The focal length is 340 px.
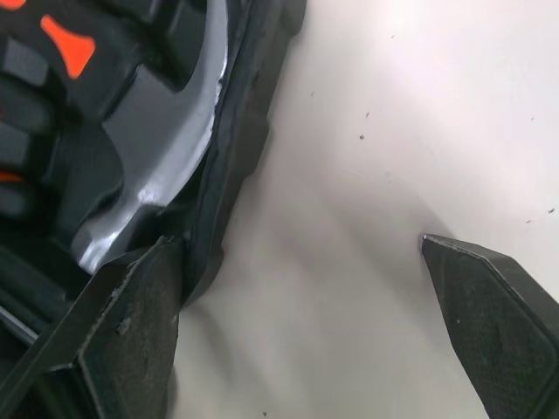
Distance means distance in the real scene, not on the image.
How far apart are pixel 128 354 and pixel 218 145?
0.050 meters

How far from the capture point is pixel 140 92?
9.5 cm

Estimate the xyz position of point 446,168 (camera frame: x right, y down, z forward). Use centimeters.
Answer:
(4.7, -1.2, 9.6)

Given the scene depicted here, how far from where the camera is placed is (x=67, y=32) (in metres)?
0.097

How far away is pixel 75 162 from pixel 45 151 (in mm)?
13

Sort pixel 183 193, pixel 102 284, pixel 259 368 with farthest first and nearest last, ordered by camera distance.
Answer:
pixel 259 368, pixel 183 193, pixel 102 284

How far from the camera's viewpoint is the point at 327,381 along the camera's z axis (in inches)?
4.33

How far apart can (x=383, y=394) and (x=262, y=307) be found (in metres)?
0.046

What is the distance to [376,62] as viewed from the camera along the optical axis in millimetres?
102

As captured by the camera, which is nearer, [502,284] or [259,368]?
[502,284]

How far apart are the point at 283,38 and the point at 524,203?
3.04 inches

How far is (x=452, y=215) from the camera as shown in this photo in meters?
0.095

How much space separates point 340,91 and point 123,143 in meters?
0.066

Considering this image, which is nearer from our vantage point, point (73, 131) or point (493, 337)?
point (493, 337)

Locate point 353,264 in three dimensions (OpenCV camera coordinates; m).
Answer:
(0.023, 0.017, 0.106)

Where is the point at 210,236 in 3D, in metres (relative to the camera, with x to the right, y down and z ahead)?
(-0.019, 0.007, 0.092)

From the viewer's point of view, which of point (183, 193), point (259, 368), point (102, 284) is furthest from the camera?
point (259, 368)

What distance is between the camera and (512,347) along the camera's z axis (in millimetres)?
63

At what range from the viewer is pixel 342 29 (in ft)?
0.344

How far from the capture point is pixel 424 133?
0.322ft

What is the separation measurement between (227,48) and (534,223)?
91 mm

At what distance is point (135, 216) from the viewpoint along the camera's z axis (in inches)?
3.85
